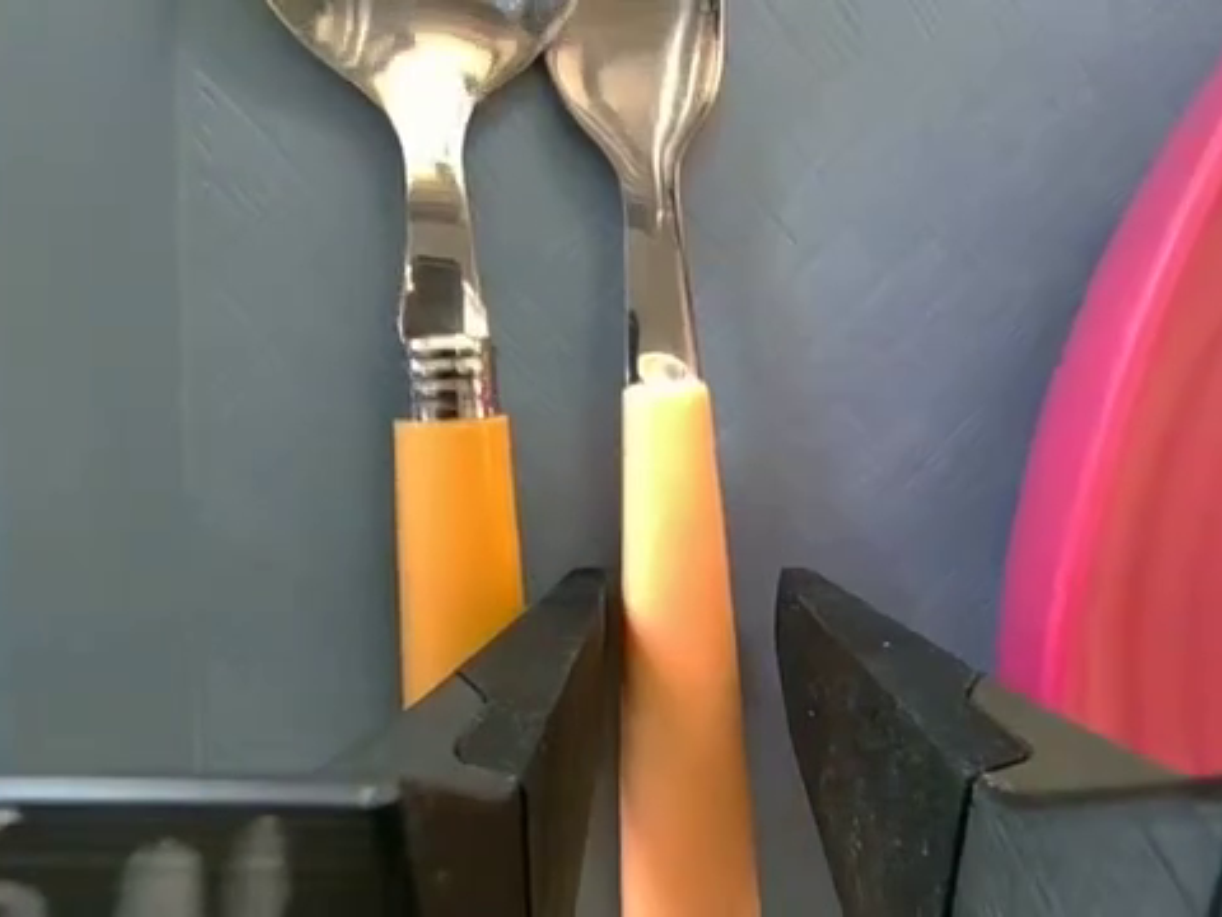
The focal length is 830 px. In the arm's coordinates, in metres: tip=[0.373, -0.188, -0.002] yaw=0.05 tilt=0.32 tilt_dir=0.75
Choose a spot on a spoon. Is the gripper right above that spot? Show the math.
Spoon: pixel (428, 52)
Where the gripper would land: (700, 609)
Gap right in the image ≈ -0.033 m
Gap up in the image ≈ 0.069 m
Image right, in the arm's axes = (cos(yaw), sin(yaw)) = (cos(0.05), sin(0.05)) = (0.999, 0.050)
Image up, in the arm's axes = (-sin(yaw), cos(yaw)) = (-0.050, 0.999)
Move = gap right × image right + gap up × image up = -0.033 × (0.999, 0.050) + 0.069 × (-0.050, 0.999) = (-0.036, 0.067) m
Goal = tip + move = (0.373, -0.188) + (-0.036, 0.067) = (0.337, -0.121) m
Length of the move = √((-0.036)² + 0.067²) = 0.076 m
Lined up (within 0.02 m)? 0.076 ≥ 0.02, so no
